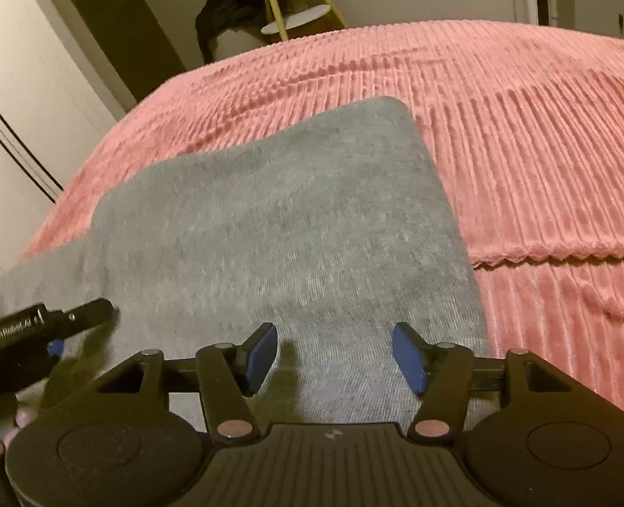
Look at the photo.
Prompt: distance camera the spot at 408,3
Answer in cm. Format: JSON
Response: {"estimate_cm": 131.8}

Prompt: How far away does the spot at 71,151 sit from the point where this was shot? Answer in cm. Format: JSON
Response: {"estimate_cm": 111.8}

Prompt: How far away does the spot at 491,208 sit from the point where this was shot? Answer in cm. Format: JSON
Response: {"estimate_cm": 18.1}

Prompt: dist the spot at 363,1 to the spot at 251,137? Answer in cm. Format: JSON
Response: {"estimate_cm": 166.5}

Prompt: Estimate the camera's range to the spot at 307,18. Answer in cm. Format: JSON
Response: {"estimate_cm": 138.3}

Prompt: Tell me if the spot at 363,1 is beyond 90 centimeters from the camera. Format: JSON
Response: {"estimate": true}

